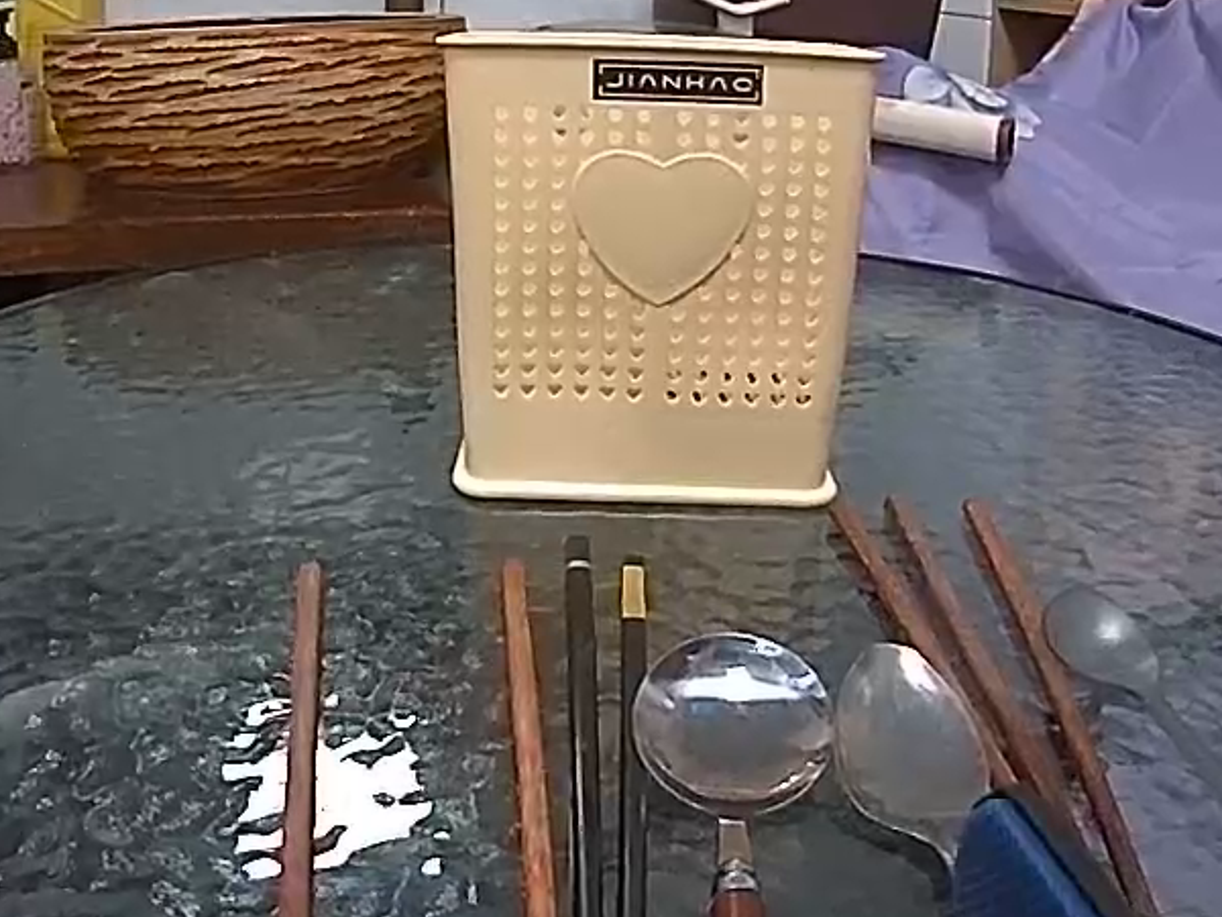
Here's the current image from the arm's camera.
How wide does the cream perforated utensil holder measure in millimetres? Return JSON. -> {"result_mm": 131}
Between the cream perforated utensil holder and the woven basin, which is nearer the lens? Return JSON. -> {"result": "cream perforated utensil holder"}
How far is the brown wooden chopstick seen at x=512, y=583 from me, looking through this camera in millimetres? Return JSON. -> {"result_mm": 359}
